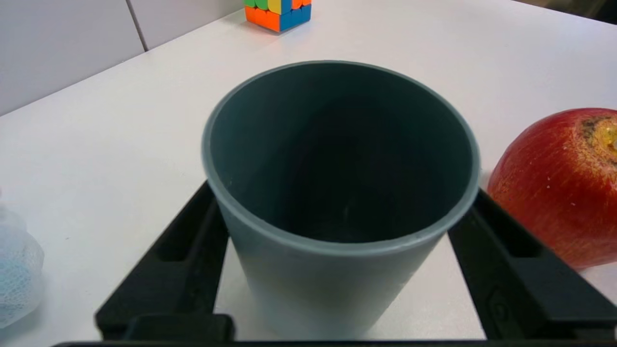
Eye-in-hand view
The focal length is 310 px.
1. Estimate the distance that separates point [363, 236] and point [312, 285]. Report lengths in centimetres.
8.7 centimeters
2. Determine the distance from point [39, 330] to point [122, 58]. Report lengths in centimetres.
23.7 centimeters
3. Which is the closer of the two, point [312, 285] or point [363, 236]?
point [312, 285]
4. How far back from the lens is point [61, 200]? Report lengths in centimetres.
18.6 centimeters
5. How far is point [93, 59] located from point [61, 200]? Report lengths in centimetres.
14.5 centimeters
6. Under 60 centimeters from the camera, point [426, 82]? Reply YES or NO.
YES
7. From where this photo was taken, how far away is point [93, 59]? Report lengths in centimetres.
26.6 centimeters
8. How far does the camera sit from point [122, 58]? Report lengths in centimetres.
28.6 centimeters
